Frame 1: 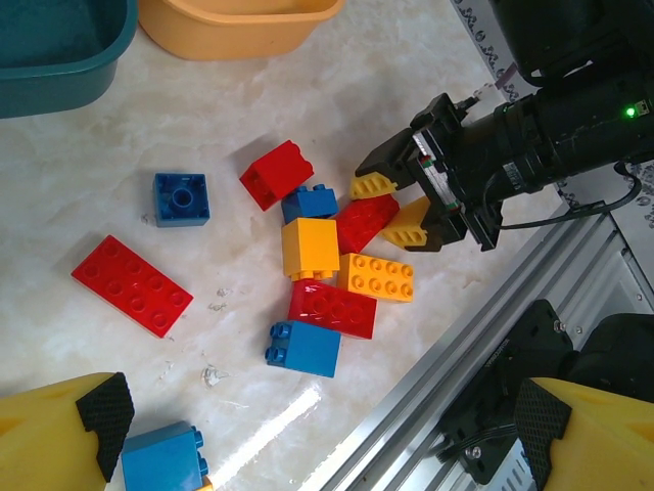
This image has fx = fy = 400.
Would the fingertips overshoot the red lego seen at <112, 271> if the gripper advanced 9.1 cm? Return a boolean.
False

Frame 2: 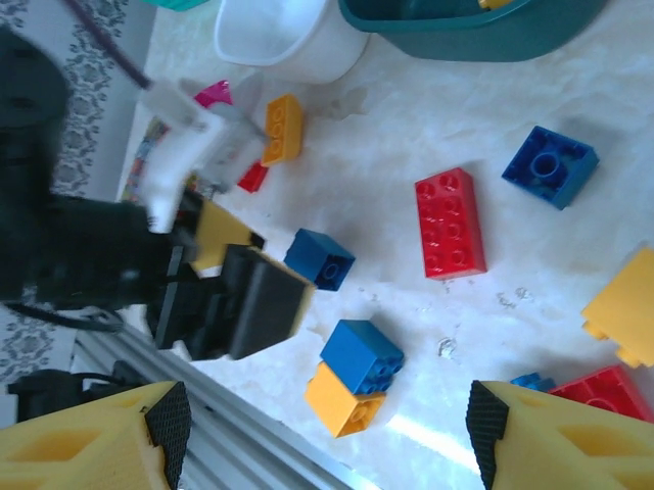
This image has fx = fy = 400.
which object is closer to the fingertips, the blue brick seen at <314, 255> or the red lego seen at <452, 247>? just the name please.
red lego

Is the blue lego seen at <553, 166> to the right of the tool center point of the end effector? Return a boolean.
True

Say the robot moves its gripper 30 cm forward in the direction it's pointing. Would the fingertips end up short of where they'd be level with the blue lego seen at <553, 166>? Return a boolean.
False

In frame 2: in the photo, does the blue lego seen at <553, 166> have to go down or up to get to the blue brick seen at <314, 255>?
down

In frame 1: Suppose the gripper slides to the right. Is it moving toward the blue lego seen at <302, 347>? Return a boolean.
False

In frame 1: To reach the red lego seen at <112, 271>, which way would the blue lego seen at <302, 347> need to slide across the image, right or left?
left

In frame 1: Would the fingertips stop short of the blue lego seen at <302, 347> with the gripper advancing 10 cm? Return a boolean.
True

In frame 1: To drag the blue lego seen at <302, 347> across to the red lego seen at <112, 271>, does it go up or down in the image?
up

